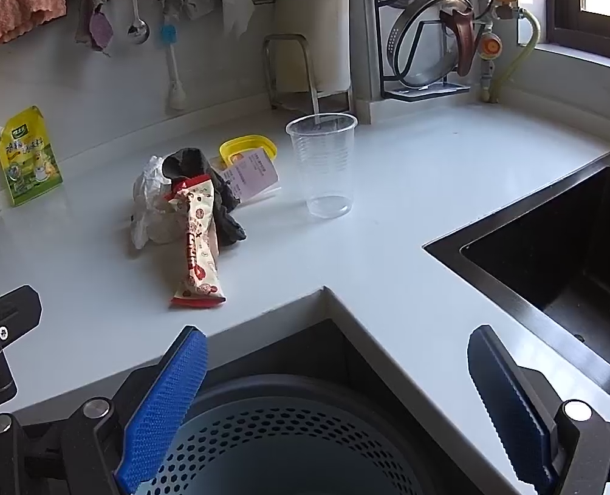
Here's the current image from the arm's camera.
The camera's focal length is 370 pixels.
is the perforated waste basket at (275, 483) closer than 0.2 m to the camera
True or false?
false
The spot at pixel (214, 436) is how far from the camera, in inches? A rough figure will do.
13 in
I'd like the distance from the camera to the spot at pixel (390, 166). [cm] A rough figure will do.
47 cm
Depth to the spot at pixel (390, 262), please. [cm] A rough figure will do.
31 cm
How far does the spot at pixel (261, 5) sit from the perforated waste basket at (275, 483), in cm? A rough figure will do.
84 cm
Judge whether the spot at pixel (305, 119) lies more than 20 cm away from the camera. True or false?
true
